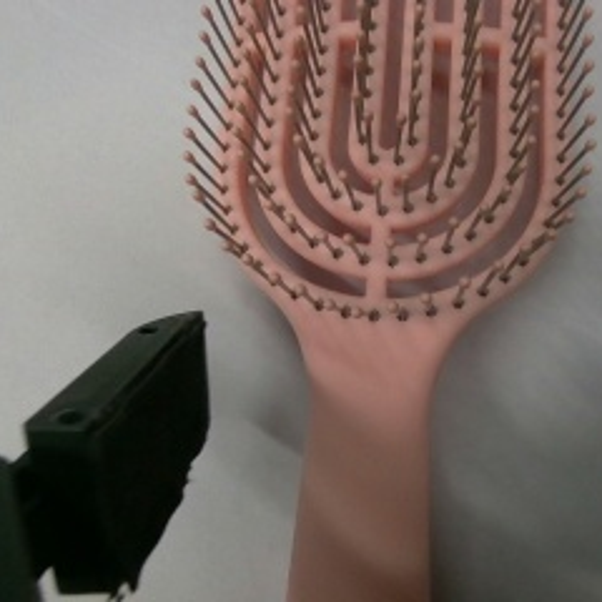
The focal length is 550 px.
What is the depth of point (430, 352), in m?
0.09
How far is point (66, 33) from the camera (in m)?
0.13
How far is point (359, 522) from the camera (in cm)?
8.7
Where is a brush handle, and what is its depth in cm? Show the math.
Location: (359, 545)
Edge pixels: (303, 472), (428, 476)
Span in pixels = sqrt((428 - 303)^2 + (476 - 472)^2) = 125 px
Physical span ≈ 2.1 cm
Distance = focal length * physical span / span in pixels = 550 * 2.1 / 125 = 9.2 cm
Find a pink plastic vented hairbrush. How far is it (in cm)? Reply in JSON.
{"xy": [390, 144], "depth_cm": 10.4}
